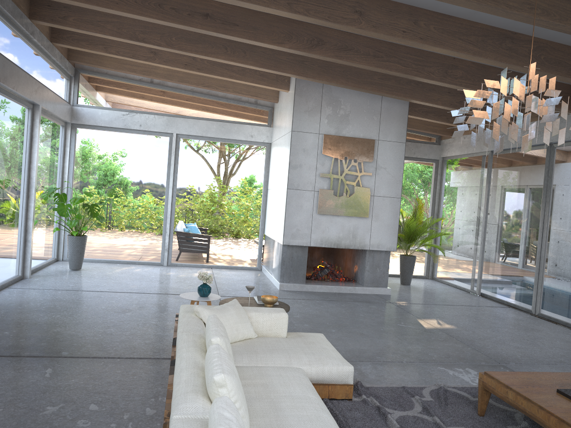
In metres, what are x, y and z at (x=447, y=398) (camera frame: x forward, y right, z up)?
(4.05, 1.33, -1.52)

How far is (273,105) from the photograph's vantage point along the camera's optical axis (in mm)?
10343

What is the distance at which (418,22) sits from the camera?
17.9 ft

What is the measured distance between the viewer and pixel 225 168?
10.2 meters

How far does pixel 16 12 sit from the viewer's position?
20.8ft

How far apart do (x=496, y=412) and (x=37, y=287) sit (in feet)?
20.1

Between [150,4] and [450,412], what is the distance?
5492 millimetres

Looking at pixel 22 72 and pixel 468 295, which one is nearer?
pixel 22 72

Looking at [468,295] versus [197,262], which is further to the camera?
[197,262]

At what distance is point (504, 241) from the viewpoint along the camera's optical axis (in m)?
8.81

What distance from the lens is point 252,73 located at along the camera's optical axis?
8558 mm

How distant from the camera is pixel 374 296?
8459mm

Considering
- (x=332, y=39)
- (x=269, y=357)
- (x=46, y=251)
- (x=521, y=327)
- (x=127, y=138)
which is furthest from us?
(x=127, y=138)

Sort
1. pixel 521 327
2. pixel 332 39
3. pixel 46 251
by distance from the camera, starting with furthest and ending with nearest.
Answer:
pixel 46 251 → pixel 521 327 → pixel 332 39

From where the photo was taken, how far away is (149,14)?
6.04 metres

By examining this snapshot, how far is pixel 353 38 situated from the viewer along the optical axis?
21.4 feet

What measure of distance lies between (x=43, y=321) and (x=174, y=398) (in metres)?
3.62

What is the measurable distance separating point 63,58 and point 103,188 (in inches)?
98.2

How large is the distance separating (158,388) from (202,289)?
3.69 feet

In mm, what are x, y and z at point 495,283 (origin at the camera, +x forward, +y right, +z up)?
(8993, 3818, -1273)

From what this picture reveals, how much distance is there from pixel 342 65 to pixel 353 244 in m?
2.99

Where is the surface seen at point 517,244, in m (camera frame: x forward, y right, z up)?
(8.47, 3.98, -0.52)

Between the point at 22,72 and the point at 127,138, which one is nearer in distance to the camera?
the point at 22,72
